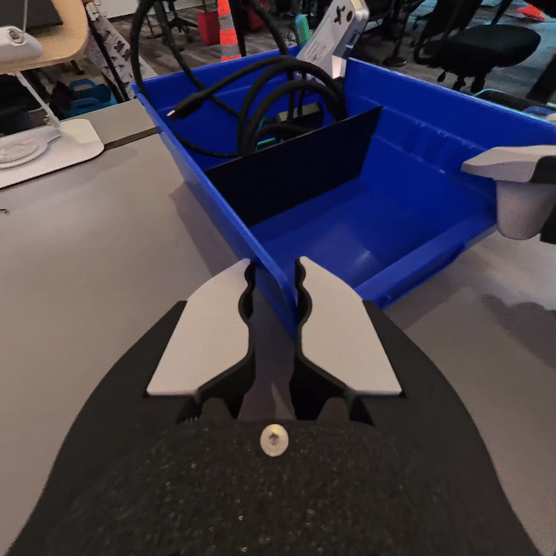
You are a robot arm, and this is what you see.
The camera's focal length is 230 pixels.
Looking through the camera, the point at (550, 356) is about 17 cm away.
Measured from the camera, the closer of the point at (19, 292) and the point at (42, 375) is the point at (42, 375).
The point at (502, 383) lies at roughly 16 cm from the camera.
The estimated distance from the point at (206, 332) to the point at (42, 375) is 19 cm.
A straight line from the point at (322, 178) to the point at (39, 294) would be 30 cm long.
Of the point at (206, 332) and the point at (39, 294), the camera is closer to the point at (206, 332).
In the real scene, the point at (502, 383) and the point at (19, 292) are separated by 40 cm, point to point.
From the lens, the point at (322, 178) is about 26 cm away.
